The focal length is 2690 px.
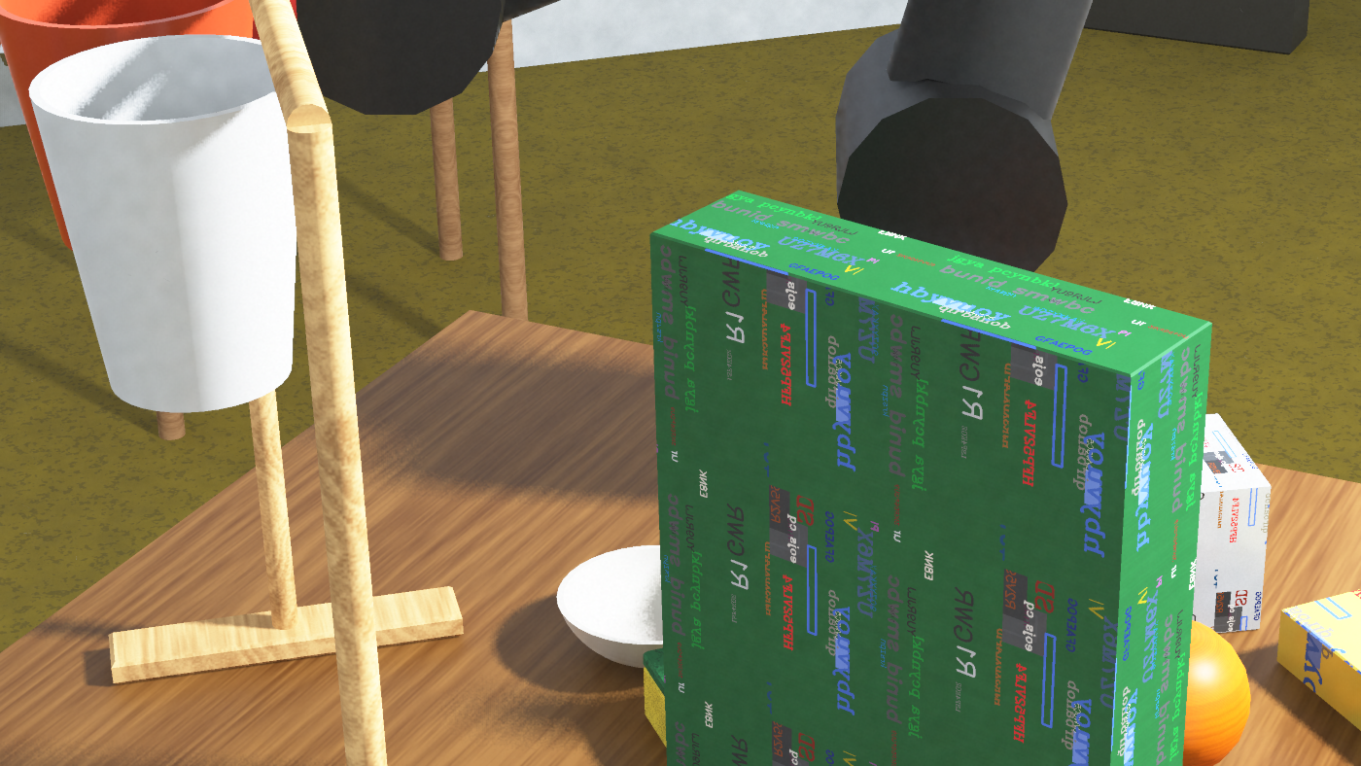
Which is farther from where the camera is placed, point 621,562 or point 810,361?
point 621,562

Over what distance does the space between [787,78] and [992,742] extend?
2953 mm

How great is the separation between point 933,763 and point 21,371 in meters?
2.22

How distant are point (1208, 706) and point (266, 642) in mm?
425

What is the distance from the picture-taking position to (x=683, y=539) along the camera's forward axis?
40.29 inches

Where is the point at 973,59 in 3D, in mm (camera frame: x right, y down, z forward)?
(134, -148, 1234)

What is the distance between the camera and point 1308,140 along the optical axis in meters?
3.58

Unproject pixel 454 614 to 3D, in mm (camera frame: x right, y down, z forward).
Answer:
(-104, 107, 1245)

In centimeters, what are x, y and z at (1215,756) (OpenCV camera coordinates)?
(22.1, 15.4, 111.0)

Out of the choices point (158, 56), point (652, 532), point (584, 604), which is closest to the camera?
point (158, 56)

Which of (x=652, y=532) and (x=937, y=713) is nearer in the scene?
(x=937, y=713)

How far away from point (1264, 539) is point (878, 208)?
0.759 ft

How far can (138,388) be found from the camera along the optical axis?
0.81 m

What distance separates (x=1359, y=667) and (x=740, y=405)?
1.121 ft

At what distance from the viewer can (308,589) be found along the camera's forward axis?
1293 mm

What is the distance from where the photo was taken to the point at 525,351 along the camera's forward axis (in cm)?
152.9

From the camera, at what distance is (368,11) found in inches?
47.51

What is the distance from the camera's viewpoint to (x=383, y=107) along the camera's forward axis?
122.7cm

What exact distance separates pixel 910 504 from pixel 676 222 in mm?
137

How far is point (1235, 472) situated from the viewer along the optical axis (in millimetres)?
1215

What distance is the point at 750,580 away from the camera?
3.307 ft

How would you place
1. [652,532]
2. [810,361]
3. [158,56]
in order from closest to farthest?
[158,56], [810,361], [652,532]

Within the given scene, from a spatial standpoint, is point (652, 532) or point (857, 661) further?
point (652, 532)
